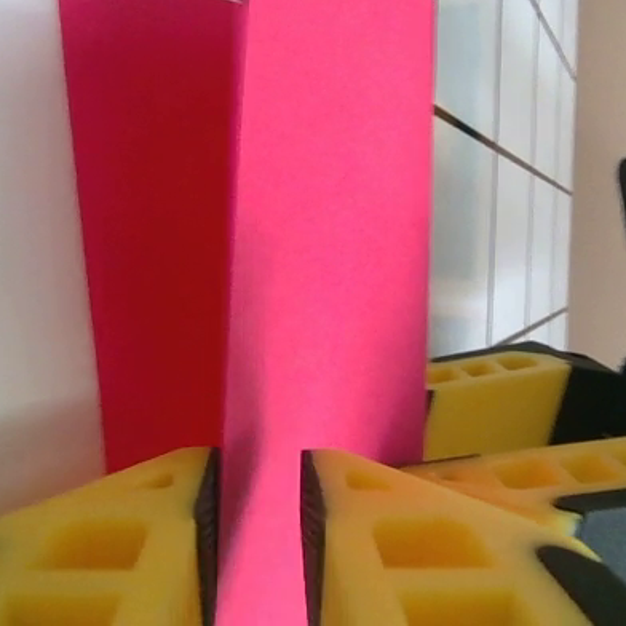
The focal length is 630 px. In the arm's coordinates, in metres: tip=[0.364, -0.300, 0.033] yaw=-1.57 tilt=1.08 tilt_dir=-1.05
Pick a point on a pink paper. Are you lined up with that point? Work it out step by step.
Pink paper: pixel (353, 385)
Spot straight below the gripper: (229, 468)
Gap right in the picture ≈ 0.037 m
Gap up in the picture ≈ 0.007 m
Picture right, in the arm's axes = (cos(yaw), sin(yaw)) = (cos(-1.57), sin(-1.57)) = (0.001, -1.000)
Picture up, in the arm's axes = (-sin(yaw), cos(yaw)) = (1.000, 0.001)
Move = gap right × picture right + gap up × picture up = 0.037 × (0.001, -1.000) + 0.007 × (1.000, 0.001) = (0.007, -0.037) m
New position = tip + move = (0.364, -0.300) + (0.007, -0.037) = (0.371, -0.337) m
Length of the move = √(0.007² + (-0.037)²) = 0.038 m
Lined up (within 0.02 m)? 0.038 ≥ 0.02, so no
